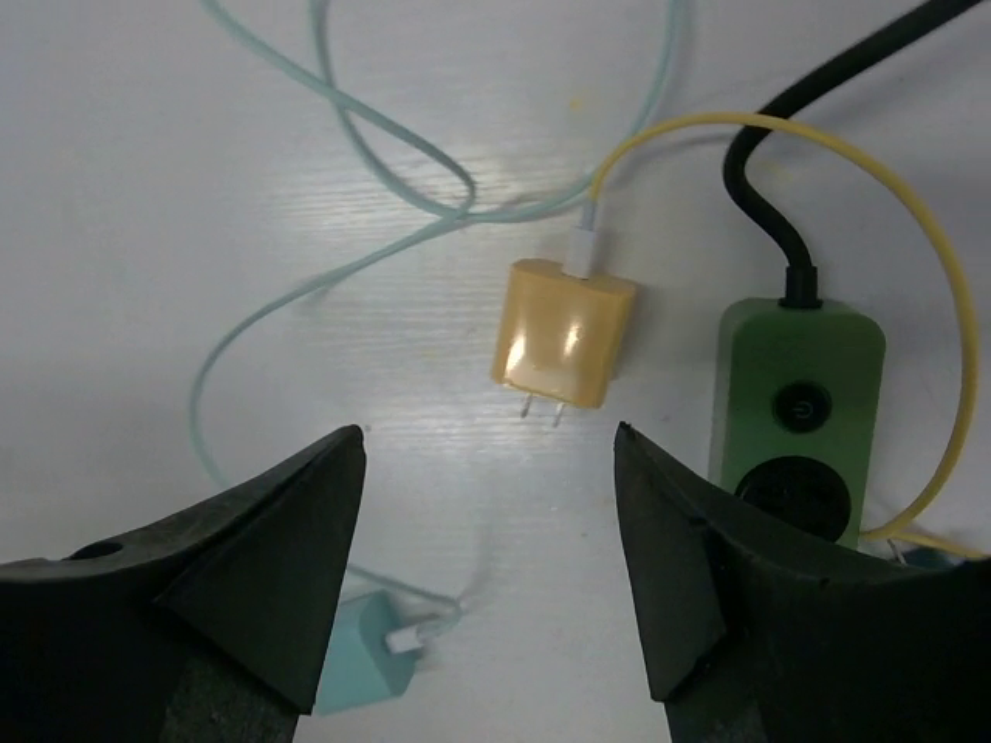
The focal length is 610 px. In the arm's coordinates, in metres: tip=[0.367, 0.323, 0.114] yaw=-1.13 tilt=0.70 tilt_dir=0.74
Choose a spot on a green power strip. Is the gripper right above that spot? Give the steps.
Green power strip: pixel (799, 370)
Going straight down, the gripper lands at: (540, 382)
Gap right in the picture: about 0.083 m
Gap up in the picture: about 0.007 m
Picture right, in the arm's axes = (cos(yaw), sin(yaw)) = (cos(-1.13), sin(-1.13)) = (0.427, -0.904)
Picture up, in the arm's axes = (-sin(yaw), cos(yaw)) = (0.904, 0.427)
Move = gap right * picture right + gap up * picture up = 0.083 * (0.427, -0.904) + 0.007 * (0.904, 0.427) = (0.042, -0.072) m
Target = tip + move = (0.367, 0.323) + (0.042, -0.072) = (0.409, 0.251) m
Distance to move = sqrt(0.042^2 + (-0.072)^2) = 0.083 m
Lined up (within 0.02 m)? 0.083 >= 0.02, so no
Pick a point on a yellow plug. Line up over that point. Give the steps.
Yellow plug: pixel (562, 328)
Going straight down, the gripper lands at: (540, 382)
Gap right in the picture: about 0.008 m
Gap up in the picture: about 0.019 m
Picture right, in the arm's axes = (cos(yaw), sin(yaw)) = (cos(-1.13), sin(-1.13)) = (0.427, -0.904)
Picture up, in the arm's axes = (-sin(yaw), cos(yaw)) = (0.904, 0.427)
Move = gap right * picture right + gap up * picture up = 0.008 * (0.427, -0.904) + 0.019 * (0.904, 0.427) = (0.021, 0.001) m
Target = tip + move = (0.367, 0.323) + (0.021, 0.001) = (0.388, 0.324) m
Distance to move = sqrt(0.021^2 + 0.001^2) = 0.021 m
Already lined up (within 0.02 m)? 0.021 >= 0.02, so no
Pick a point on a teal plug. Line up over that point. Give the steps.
Teal plug: pixel (363, 674)
Going straight down, the gripper lands at: (540, 382)
Gap right in the picture: about -0.076 m
Gap up in the picture: about -0.132 m
Picture right, in the arm's axes = (cos(yaw), sin(yaw)) = (cos(-1.13), sin(-1.13)) = (0.427, -0.904)
Picture up, in the arm's axes = (-sin(yaw), cos(yaw)) = (0.904, 0.427)
Move = gap right * picture right + gap up * picture up = -0.076 * (0.427, -0.904) + (-0.132) * (0.904, 0.427) = (-0.152, 0.012) m
Target = tip + move = (0.367, 0.323) + (-0.152, 0.012) = (0.215, 0.335) m
Distance to move = sqrt((-0.152)^2 + 0.012^2) = 0.152 m
Already lined up (within 0.02 m)? 0.152 >= 0.02, so no
